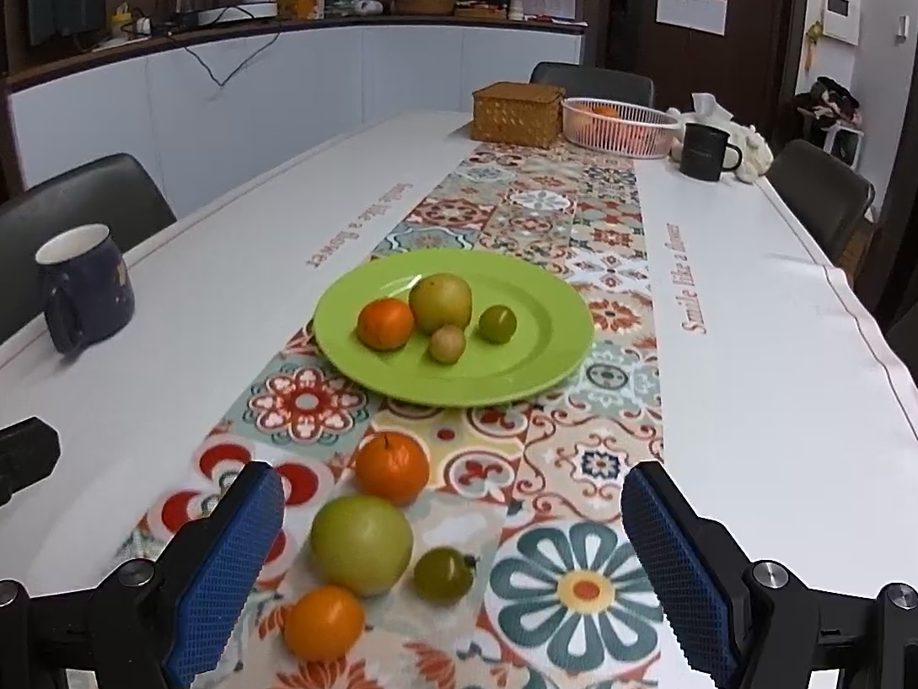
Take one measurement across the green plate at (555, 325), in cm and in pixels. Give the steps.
Physical span ≈ 21.6 cm
Edges: (313, 328), (593, 328)
Span in the image = 593 − 313 = 280 px
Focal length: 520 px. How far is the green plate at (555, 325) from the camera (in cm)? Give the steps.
Distance from the camera = focal length × physical span / span in the image = 520 × 21.6 / 280 = 40.1 cm
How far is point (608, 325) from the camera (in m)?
0.438
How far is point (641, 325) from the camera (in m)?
0.443
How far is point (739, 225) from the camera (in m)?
0.676
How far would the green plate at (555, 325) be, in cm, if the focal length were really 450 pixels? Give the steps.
Distance from the camera = focal length × physical span / span in the image = 450 × 21.6 / 280 = 34.7 cm
